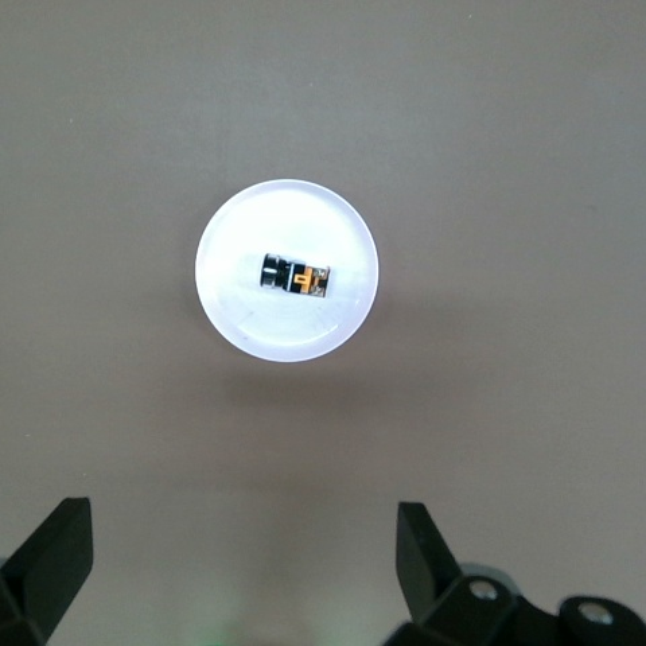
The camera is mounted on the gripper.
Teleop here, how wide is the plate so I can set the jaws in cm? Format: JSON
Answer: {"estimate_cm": 18.3}
